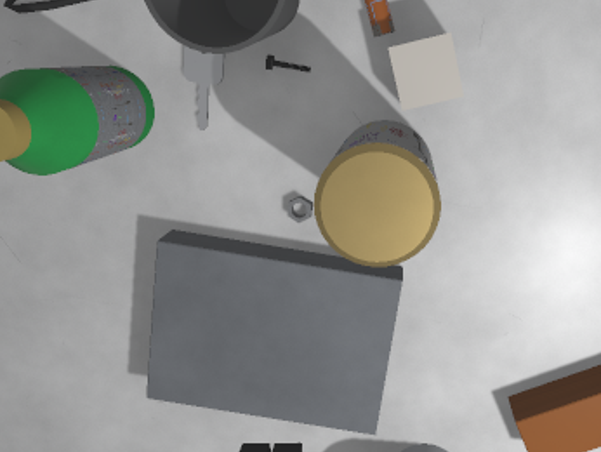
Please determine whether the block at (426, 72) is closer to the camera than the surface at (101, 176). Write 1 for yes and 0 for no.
1
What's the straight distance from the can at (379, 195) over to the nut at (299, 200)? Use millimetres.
132
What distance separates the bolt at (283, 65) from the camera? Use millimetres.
431
